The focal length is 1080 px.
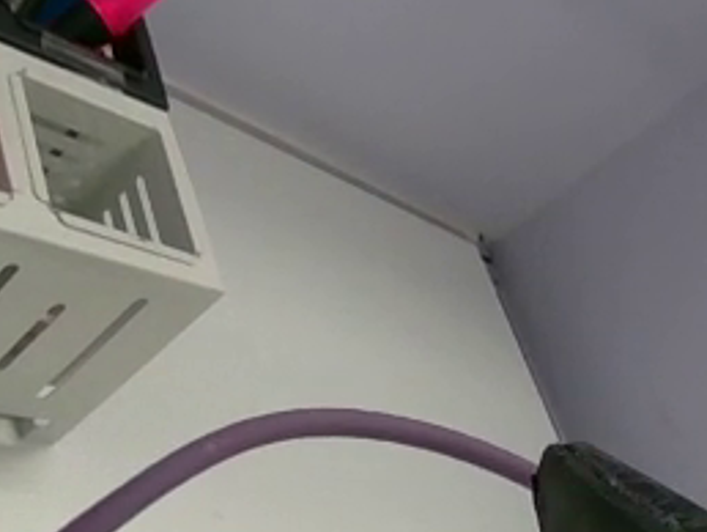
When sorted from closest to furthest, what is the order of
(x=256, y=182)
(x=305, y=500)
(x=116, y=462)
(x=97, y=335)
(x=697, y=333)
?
(x=97, y=335)
(x=116, y=462)
(x=305, y=500)
(x=256, y=182)
(x=697, y=333)

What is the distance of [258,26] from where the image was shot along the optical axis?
2.669 feet

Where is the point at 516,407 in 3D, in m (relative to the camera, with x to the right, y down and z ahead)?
(0.135, 0.119, 0.904)

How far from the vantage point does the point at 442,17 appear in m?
0.860

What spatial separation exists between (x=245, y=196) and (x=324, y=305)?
9.8 centimetres

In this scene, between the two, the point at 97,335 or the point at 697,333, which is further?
the point at 697,333

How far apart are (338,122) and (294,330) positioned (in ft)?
0.842

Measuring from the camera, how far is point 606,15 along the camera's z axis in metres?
0.909

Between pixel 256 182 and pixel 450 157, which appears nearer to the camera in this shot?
pixel 256 182

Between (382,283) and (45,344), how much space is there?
451mm

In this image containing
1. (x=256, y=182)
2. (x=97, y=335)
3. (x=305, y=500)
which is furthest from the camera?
(x=256, y=182)

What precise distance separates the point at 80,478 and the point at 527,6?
55.4 cm

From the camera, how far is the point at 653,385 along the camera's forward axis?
95.6 cm

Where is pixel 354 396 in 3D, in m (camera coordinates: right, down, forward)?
(0.000, 0.089, 0.726)

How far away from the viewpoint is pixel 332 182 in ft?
2.947

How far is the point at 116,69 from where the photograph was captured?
1.598ft

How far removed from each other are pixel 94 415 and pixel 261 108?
401mm

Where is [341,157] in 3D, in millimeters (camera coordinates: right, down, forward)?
(-12, -92, 937)

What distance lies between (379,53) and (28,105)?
0.462m

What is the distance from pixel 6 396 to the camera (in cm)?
45.3

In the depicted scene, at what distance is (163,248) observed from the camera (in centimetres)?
42.9

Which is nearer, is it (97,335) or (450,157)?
(97,335)

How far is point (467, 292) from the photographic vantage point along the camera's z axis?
973 mm
